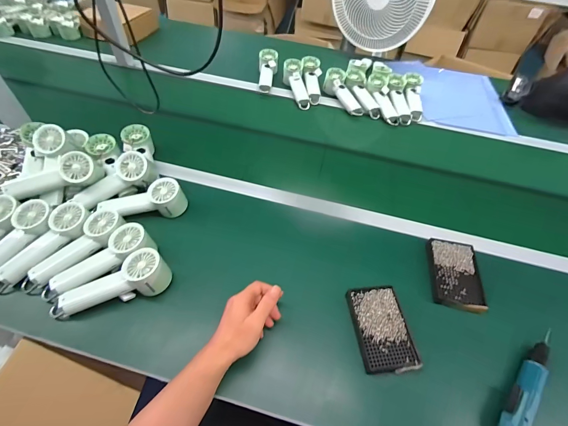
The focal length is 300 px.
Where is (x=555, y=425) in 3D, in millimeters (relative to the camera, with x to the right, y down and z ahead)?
(519, 407, 573)

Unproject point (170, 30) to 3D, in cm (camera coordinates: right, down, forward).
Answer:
(-57.7, -92.9, 152.5)

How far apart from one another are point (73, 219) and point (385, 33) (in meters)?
1.122

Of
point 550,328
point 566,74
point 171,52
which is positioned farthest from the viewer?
point 171,52

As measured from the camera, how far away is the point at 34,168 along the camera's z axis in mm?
657

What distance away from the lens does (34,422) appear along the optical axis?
1.577 feet

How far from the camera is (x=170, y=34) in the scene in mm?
1534

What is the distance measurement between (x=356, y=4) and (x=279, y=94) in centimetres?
44.0

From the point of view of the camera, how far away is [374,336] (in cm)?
50.8

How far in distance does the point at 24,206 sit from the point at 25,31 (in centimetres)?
105.3

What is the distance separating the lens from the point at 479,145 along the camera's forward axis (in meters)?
1.000

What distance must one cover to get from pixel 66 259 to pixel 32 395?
8.68 inches

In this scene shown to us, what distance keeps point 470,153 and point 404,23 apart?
493mm

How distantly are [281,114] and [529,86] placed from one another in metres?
0.878

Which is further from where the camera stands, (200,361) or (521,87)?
(521,87)

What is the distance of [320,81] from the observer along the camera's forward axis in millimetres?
1024

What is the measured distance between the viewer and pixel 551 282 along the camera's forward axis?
0.661 meters

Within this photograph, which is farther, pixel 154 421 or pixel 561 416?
pixel 561 416

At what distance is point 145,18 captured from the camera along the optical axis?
1244 mm

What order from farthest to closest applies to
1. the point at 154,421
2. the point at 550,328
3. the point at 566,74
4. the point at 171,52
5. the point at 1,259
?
the point at 171,52 > the point at 566,74 > the point at 550,328 > the point at 1,259 > the point at 154,421

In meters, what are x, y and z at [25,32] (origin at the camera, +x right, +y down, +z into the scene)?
(-1.014, -0.709, 1.175)

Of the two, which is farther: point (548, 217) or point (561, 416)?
point (548, 217)

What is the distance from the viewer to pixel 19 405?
1.555ft
